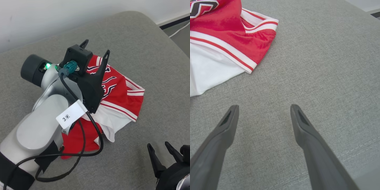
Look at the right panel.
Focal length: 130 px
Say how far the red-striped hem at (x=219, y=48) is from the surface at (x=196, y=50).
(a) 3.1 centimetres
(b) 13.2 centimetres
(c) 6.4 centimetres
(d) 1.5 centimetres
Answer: a
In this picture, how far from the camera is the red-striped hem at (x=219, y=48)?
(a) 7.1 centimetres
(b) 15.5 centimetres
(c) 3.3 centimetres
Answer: b
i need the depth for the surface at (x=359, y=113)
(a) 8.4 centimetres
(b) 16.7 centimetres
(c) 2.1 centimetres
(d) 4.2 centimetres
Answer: b
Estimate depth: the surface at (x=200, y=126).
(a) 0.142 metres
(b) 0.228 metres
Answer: a
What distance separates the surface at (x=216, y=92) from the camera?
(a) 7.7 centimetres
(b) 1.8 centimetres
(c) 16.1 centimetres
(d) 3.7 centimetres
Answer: c
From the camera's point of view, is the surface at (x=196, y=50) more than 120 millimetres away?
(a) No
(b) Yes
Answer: b
